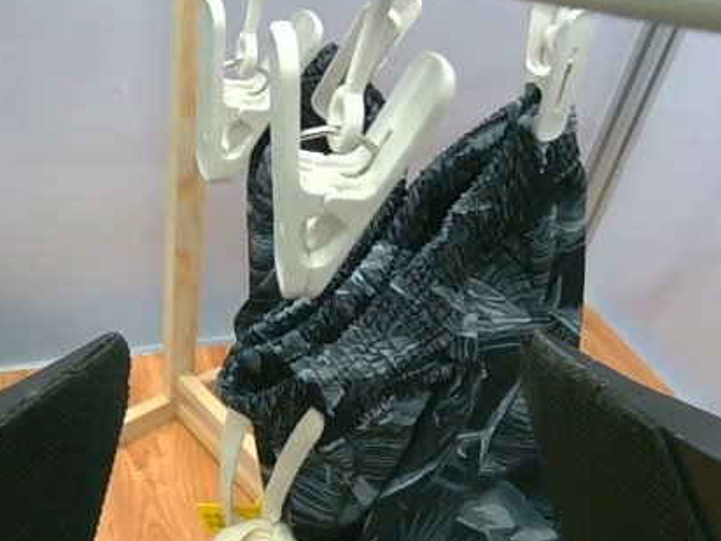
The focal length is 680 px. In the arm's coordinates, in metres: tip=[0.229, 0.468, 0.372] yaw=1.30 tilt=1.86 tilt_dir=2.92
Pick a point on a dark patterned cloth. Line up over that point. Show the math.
Dark patterned cloth: at (434, 429)
Where the gripper would land: (325, 361)
Offset right in the image ≈ 0.060 m
Offset up in the image ≈ 0.081 m (measured parallel to the ground, though from here the point appears below the landing spot)
Image right, in the arm's axes = (cos(yaw), sin(yaw)) = (cos(1.30), sin(1.30)) = (0.267, 0.964)
Image up, in the arm's axes = (-sin(yaw), cos(yaw)) = (-0.964, 0.267)
Move = offset right × image right + offset up × image up = 0.060 × (0.267, 0.964) + 0.081 × (-0.964, 0.267) = (-0.062, 0.079) m
New position = tip + move = (0.229, 0.468) + (-0.062, 0.079) = (0.167, 0.547) m
Distance to move = √((-0.062)² + 0.079²) = 0.100 m
Lined up to begin with (within 0.02 m)? 0.100 ≥ 0.02, so no
